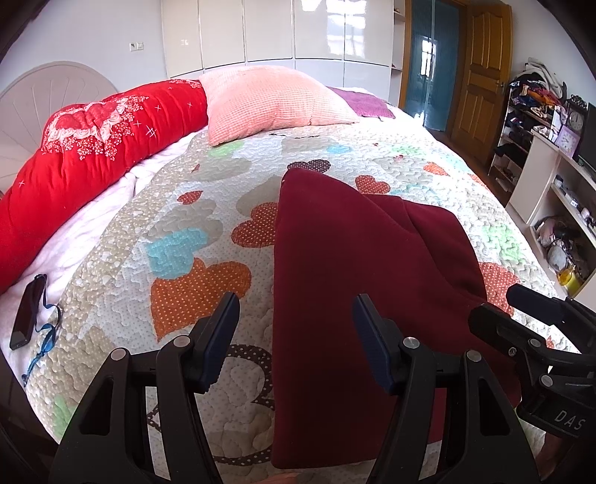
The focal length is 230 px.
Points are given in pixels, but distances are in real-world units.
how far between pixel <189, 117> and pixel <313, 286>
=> Around 66.6 centimetres
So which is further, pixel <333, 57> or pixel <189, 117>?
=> Pixel <333, 57>
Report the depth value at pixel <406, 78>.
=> Around 193.5 centimetres
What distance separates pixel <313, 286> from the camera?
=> Around 15.4 centimetres
